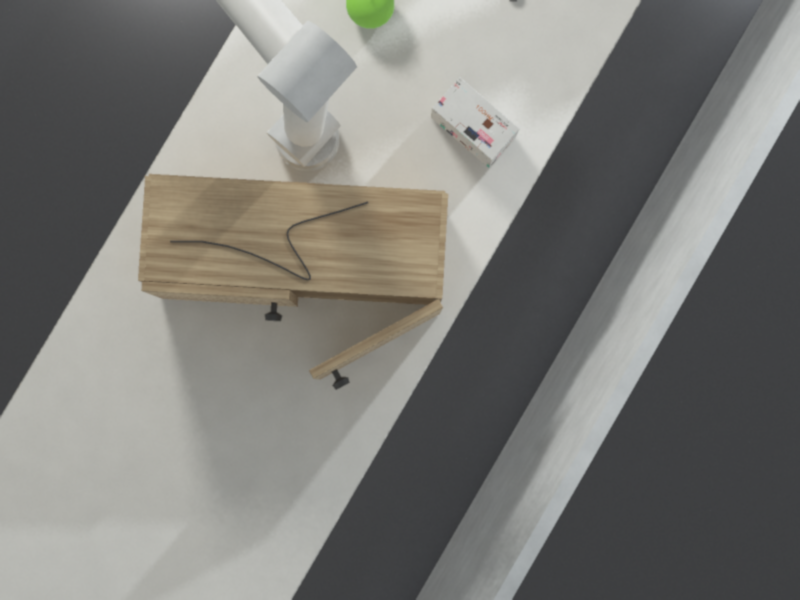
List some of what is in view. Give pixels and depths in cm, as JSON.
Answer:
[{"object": "box", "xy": [474, 122], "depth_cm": 225.0}]

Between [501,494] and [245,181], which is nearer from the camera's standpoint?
[245,181]

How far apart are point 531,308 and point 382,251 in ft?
3.188

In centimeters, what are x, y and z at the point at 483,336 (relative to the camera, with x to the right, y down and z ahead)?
(17.2, 7.5, 304.6)

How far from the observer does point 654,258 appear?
2347 millimetres

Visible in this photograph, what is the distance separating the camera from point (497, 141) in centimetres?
224.8

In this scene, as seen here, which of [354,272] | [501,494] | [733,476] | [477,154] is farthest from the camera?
[733,476]

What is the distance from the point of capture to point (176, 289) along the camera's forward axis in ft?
6.973

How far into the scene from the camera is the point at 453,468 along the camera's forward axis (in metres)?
3.030

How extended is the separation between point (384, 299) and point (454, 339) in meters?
0.758

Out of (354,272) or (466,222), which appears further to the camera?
(466,222)

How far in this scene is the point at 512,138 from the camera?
7.461ft

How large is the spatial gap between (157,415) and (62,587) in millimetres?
303

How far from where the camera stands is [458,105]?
2.252m

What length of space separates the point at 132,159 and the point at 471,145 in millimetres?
1042

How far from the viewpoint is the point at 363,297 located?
7.563ft

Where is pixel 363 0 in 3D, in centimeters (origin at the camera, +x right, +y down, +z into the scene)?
(-5.6, -46.1, 227.2)

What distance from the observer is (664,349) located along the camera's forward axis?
3.044 meters
